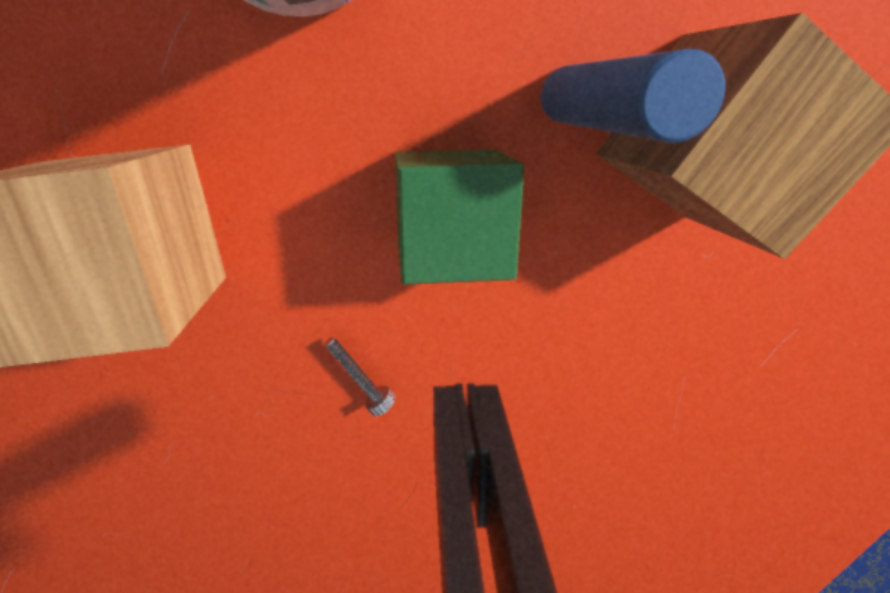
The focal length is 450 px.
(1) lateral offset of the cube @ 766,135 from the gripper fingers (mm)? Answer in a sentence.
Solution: The sideways correction needed to align the end effector with the cube @ 766,135 is 96 millimetres right.
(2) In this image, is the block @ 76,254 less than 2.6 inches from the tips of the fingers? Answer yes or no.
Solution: No.
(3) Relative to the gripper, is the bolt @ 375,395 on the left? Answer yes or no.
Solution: Yes.
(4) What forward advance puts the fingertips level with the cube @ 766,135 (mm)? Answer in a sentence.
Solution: Depth-wise, along the approach, the cube @ 766,135 lies in front of the fingers by 57 millimetres.
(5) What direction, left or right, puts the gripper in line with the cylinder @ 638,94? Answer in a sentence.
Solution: To grasp the cylinder @ 638,94, the jaws have to slide right.
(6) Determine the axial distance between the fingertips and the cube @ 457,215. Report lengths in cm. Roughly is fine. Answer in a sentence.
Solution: Measured along the approach axis, the fingertips are short of the cube @ 457,215 by 6 centimetres.
